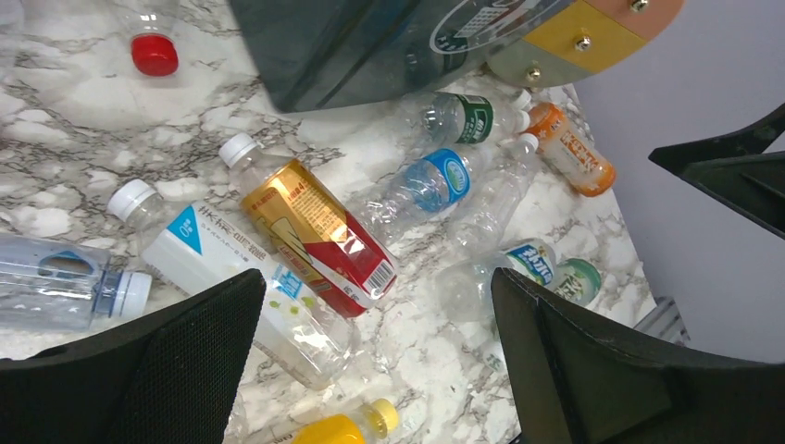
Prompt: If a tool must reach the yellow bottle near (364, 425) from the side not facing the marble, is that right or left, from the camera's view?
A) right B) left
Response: A

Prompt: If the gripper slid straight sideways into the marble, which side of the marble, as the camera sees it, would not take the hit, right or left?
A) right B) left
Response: B

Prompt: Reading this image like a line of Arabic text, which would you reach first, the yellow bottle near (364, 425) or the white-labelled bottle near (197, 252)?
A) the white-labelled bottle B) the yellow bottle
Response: B

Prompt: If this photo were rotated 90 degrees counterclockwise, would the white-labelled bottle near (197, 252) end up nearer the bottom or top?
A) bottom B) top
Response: A

